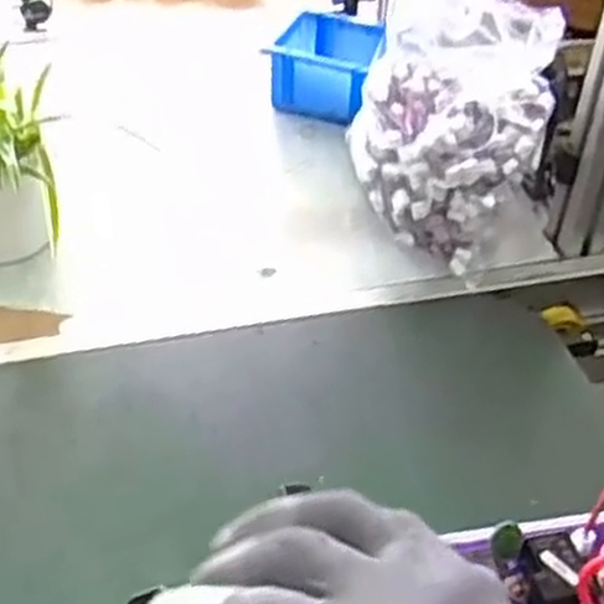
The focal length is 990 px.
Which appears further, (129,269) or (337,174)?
(337,174)

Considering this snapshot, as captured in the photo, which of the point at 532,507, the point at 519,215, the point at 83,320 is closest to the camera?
the point at 532,507

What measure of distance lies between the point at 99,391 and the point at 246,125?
1.280 ft

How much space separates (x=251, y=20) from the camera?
1370 millimetres

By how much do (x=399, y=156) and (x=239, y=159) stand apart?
19.7 centimetres

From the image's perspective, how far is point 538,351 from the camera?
0.760 m

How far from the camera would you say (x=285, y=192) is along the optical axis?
2.988 ft

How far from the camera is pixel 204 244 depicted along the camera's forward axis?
0.848 m

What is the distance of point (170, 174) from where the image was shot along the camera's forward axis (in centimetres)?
89.4

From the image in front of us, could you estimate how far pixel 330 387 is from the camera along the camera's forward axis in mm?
732

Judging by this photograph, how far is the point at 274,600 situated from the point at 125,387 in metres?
0.440

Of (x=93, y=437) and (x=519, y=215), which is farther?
(x=519, y=215)

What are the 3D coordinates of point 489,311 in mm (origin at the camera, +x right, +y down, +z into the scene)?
(149, 8, 795)

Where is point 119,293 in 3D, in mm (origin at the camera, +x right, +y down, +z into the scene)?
(-147, -7, 791)

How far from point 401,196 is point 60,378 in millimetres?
313

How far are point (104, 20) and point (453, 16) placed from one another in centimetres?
63.8

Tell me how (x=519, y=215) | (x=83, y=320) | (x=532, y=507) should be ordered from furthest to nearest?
(x=519, y=215) > (x=83, y=320) > (x=532, y=507)

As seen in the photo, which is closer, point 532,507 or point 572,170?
point 532,507

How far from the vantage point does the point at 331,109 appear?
983 mm

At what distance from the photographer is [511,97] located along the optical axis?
80.7 centimetres

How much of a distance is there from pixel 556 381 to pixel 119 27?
806mm

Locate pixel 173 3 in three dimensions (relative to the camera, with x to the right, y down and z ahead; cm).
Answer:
(-18.4, -42.7, 139.5)

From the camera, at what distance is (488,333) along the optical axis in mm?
774
